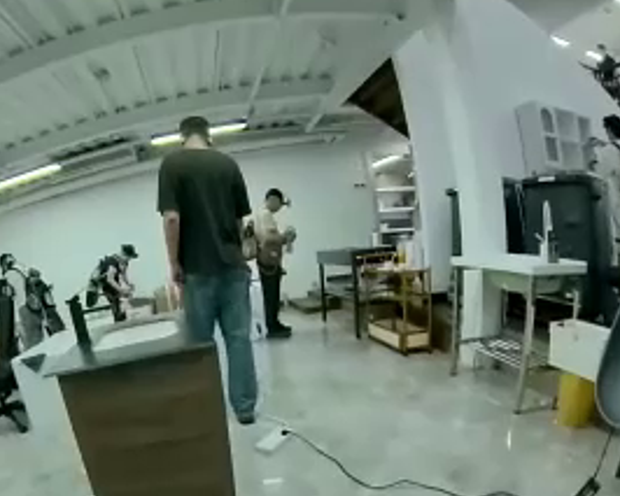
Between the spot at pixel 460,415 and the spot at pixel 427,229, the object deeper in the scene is the spot at pixel 427,229.
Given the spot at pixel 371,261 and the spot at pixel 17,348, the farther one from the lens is the spot at pixel 371,261.
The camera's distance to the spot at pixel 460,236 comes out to 11.2 feet.
